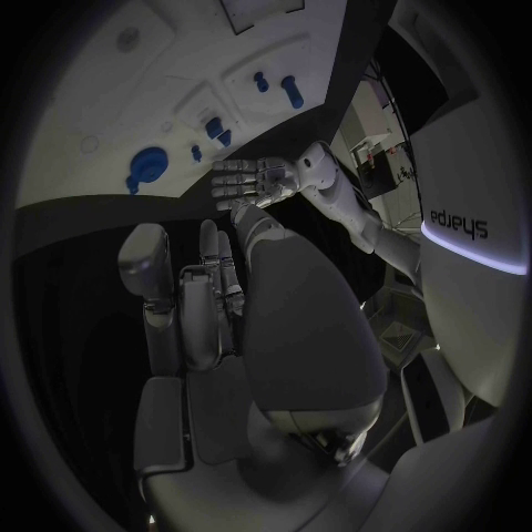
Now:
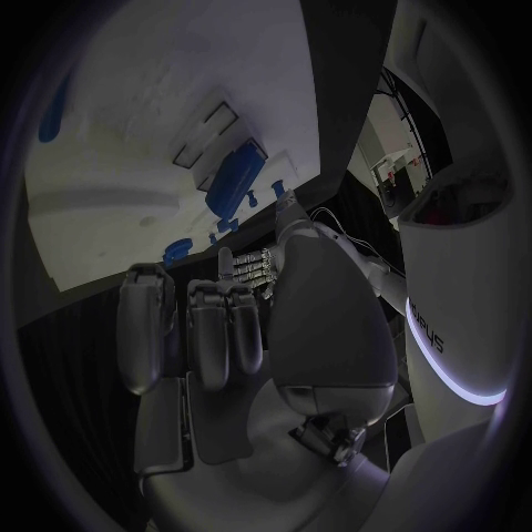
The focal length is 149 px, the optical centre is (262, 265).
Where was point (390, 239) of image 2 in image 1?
hidden
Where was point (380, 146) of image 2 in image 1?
[361, 129]
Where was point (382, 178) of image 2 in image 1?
[361, 161]
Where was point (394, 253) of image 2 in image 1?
hidden
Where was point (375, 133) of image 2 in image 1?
[356, 116]
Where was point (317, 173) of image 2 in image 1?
[321, 102]
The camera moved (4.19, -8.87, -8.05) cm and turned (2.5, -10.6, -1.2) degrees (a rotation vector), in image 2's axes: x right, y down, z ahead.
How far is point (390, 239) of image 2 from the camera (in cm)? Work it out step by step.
In image 1: hidden, so can't triangulate
Depth ~ 93.9 cm
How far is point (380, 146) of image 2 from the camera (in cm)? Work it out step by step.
In image 1: (361, 129)
Lens distortion: too large to triangulate
Depth ~ 82.0 cm
